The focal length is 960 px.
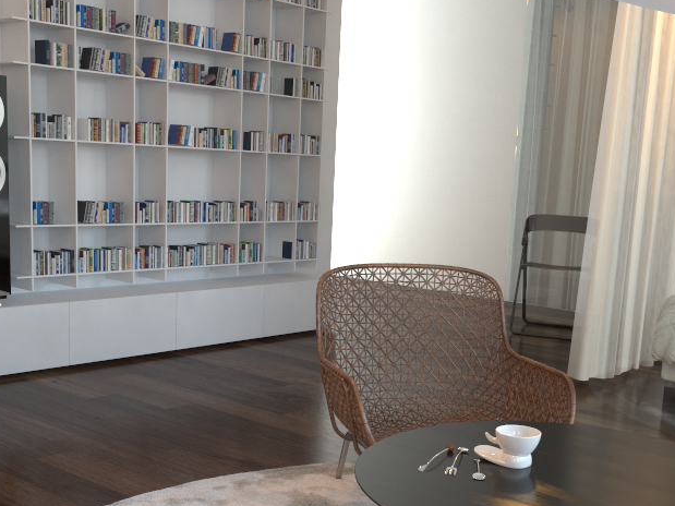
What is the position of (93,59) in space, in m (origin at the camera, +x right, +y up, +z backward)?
(-1.16, 0.91, -4.79)

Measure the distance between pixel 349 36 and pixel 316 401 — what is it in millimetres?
5251

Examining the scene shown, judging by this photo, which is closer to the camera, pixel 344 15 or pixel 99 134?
pixel 99 134

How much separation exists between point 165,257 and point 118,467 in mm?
2080

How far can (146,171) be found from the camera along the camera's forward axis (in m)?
5.25

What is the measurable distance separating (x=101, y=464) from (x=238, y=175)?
2.56 m

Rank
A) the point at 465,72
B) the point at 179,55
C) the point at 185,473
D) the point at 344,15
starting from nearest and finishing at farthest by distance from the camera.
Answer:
the point at 185,473 → the point at 179,55 → the point at 465,72 → the point at 344,15

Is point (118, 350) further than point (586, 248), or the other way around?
point (118, 350)

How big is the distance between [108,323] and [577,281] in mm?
2317

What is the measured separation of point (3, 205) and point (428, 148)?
4558mm

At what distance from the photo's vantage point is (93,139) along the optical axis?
483cm

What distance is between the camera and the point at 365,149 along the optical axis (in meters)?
8.74

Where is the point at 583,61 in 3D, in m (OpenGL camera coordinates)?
(0.95, 0.73, -3.74)

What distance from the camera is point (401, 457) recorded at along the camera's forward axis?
191 centimetres

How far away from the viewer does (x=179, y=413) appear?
3.94 m

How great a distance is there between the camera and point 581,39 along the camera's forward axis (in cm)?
375

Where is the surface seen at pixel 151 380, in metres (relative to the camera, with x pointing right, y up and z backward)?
(-0.87, -0.59, -4.51)

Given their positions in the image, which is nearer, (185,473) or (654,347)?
(185,473)

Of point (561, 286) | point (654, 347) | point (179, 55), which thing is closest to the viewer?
point (654, 347)

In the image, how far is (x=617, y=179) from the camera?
3.66 meters

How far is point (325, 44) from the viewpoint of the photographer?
19.5ft

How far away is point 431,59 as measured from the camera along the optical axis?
8238mm

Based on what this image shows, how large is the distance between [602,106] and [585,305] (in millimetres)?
767
